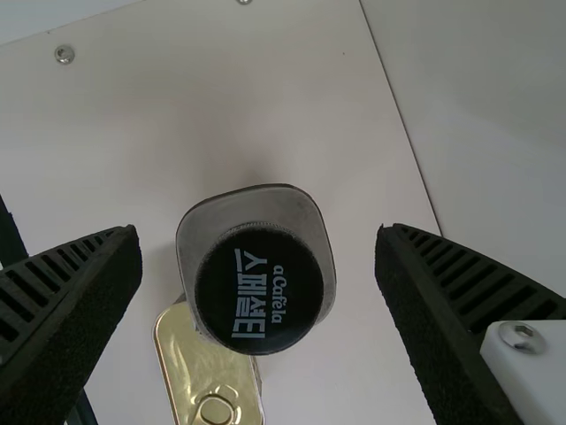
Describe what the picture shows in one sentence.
A robot gripper's two black ridged fingers are on either side of a clear bottle with a black cap, seen from above on a pale surface next to a gold-coloured can with a ring on top.

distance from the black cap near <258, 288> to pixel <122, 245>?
They're about 42 millimeters apart.

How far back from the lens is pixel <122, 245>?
About 102 millimeters.

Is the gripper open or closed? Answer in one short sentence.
The gripper is open.

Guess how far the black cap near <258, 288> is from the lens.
Around 102 millimeters.

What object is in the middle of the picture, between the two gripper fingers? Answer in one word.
Bottle

